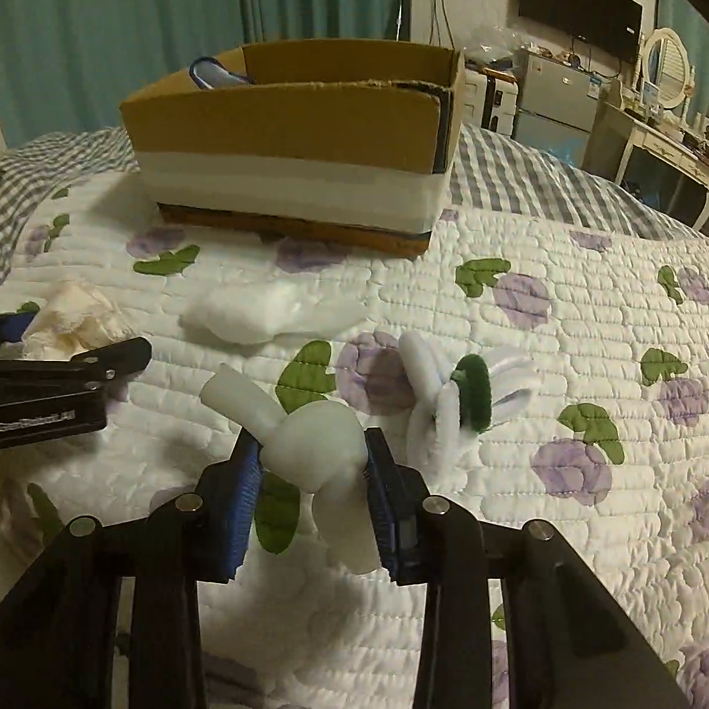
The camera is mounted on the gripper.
<question>Find the bed quilt and give the pixel. Write "None" for anything that's not in the picture.</question>
<answer>(574, 329)</answer>
<question>At which pixel can you see a cotton wad, and how far away, in mm? Write "None" for anything that's not in the picture.</question>
<answer>(254, 316), 172 mm</answer>
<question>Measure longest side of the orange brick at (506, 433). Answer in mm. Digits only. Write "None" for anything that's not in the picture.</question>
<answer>None</answer>
